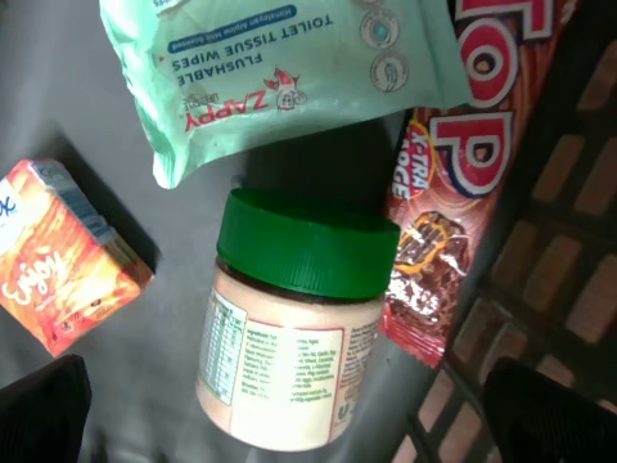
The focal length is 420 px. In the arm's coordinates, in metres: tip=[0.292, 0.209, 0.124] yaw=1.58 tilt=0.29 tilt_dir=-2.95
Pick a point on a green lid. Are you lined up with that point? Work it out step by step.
Green lid: pixel (315, 250)
Where the gripper would land: (286, 319)
Offset right in the picture ≈ 0.009 m
Offset up in the picture ≈ 0.022 m
Picture right, in the arm's axes = (cos(yaw), sin(yaw)) = (cos(1.58), sin(1.58)) = (-0.009, 1.000)
Picture up, in the arm's axes = (-sin(yaw), cos(yaw)) = (-1.000, -0.009)
Move = offset right * picture right + offset up * picture up = 0.009 * (-0.009, 1.000) + 0.022 * (-1.000, -0.009) = (-0.022, 0.009) m
Target = tip + move = (0.292, 0.209) + (-0.022, 0.009) = (0.270, 0.218) m
Distance to move = sqrt((-0.022)^2 + 0.009^2) = 0.024 m
Lined up (within 0.02 m)? 0.024 >= 0.02, so no
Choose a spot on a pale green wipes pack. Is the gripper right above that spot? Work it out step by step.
Pale green wipes pack: pixel (252, 72)
Where the gripper would land: (286, 319)
Offset right in the picture ≈ -0.014 m
Offset up in the picture ≈ 0.081 m
Picture right, in the arm's axes = (cos(yaw), sin(yaw)) = (cos(1.58), sin(1.58)) = (-0.009, 1.000)
Picture up, in the arm's axes = (-sin(yaw), cos(yaw)) = (-1.000, -0.009)
Move = offset right * picture right + offset up * picture up = -0.014 * (-0.009, 1.000) + 0.081 * (-1.000, -0.009) = (-0.081, -0.015) m
Target = tip + move = (0.292, 0.209) + (-0.081, -0.015) = (0.211, 0.194) m
Distance to move = sqrt((-0.081)^2 + (-0.015)^2) = 0.082 m
Lined up (within 0.02 m)? 0.082 >= 0.02, so no
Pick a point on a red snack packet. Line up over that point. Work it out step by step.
Red snack packet: pixel (462, 140)
Where the gripper would land: (286, 319)
Offset right in the picture ≈ 0.067 m
Offset up in the picture ≈ 0.057 m
Picture right, in the arm's axes = (cos(yaw), sin(yaw)) = (cos(1.58), sin(1.58)) = (-0.009, 1.000)
Picture up, in the arm's axes = (-sin(yaw), cos(yaw)) = (-1.000, -0.009)
Move = offset right * picture right + offset up * picture up = 0.067 * (-0.009, 1.000) + 0.057 * (-1.000, -0.009) = (-0.058, 0.066) m
Target = tip + move = (0.292, 0.209) + (-0.058, 0.066) = (0.234, 0.275) m
Distance to move = sqrt((-0.058)^2 + 0.066^2) = 0.088 m
Already lined up (within 0.02 m)? 0.088 >= 0.02, so no
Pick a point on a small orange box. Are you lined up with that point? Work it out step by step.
Small orange box: pixel (32, 242)
Where the gripper would land: (286, 319)
Offset right in the picture ≈ -0.108 m
Offset up in the picture ≈ 0.015 m
Picture right, in the arm's axes = (cos(yaw), sin(yaw)) = (cos(1.58), sin(1.58)) = (-0.009, 1.000)
Picture up, in the arm's axes = (-sin(yaw), cos(yaw)) = (-1.000, -0.009)
Move = offset right * picture right + offset up * picture up = -0.108 * (-0.009, 1.000) + 0.015 * (-1.000, -0.009) = (-0.014, -0.108) m
Target = tip + move = (0.292, 0.209) + (-0.014, -0.108) = (0.278, 0.101) m
Distance to move = sqrt((-0.014)^2 + (-0.108)^2) = 0.109 m
Lined up (within 0.02 m)? 0.109 >= 0.02, so no
